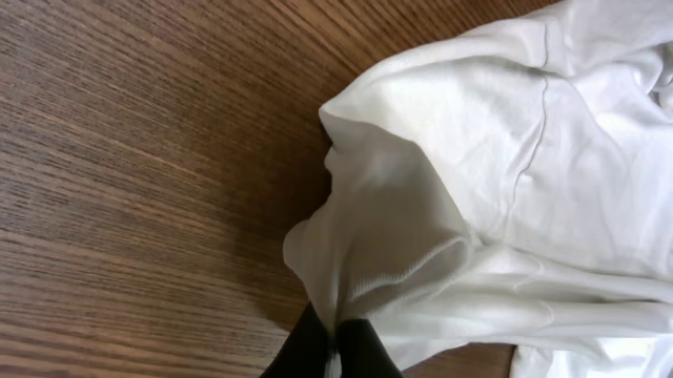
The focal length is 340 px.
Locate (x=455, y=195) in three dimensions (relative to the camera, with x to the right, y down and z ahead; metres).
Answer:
(0.054, 0.003, 0.157)

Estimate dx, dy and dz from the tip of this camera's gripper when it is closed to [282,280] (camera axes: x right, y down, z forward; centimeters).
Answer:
(-2.2, 0.3, 4.3)

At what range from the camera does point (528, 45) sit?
5.28 inches

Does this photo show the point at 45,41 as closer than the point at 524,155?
Yes

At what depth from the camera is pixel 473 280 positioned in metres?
0.17

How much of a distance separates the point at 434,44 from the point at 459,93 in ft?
0.08

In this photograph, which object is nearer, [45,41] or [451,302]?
[45,41]

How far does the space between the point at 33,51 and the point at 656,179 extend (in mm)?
323

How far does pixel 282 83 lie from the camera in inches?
4.38

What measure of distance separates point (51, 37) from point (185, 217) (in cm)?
5.9

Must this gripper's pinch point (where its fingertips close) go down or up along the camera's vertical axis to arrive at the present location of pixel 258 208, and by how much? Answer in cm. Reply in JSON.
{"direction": "up", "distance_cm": 2.7}

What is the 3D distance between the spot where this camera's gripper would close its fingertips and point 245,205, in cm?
4.9

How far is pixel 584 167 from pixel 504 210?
5.8 cm

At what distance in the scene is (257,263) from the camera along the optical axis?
130 millimetres

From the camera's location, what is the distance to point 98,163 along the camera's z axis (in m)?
0.10

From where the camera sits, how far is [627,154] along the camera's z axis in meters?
0.20

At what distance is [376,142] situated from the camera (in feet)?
0.38

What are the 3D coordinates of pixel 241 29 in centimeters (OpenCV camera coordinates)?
(-2.9, -4.8, 10.1)

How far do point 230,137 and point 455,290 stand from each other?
13.1 centimetres

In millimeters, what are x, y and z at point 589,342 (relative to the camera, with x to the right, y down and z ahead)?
(187, 114, 252)

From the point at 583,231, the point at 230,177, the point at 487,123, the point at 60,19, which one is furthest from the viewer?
the point at 583,231

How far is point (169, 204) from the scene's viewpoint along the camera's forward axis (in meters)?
0.11

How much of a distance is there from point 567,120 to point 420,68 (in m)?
0.09

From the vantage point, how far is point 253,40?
0.10 meters

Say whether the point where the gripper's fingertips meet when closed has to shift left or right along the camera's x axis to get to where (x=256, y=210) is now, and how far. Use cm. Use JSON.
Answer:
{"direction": "left", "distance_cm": 2.8}

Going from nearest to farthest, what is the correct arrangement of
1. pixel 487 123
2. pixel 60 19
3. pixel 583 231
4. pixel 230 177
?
1. pixel 60 19
2. pixel 230 177
3. pixel 487 123
4. pixel 583 231
